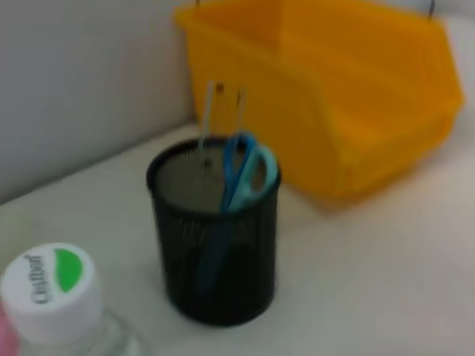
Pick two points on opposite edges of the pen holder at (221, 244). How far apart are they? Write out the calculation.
Real size ≈ 12.6 cm
Edge pixels: (206, 323), (215, 139)
Size in pixels = √((215 - 206)² + (323 - 139)²) = 184 px
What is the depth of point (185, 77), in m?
0.566
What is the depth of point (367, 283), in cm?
41.5
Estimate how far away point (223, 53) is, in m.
0.487
